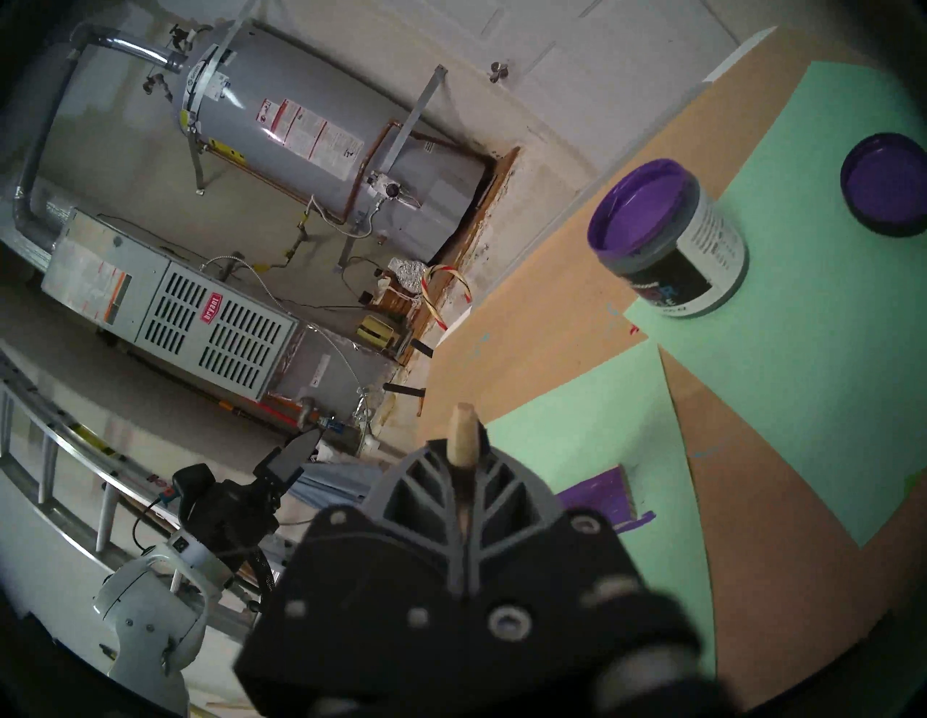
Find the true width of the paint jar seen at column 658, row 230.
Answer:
6.2 cm
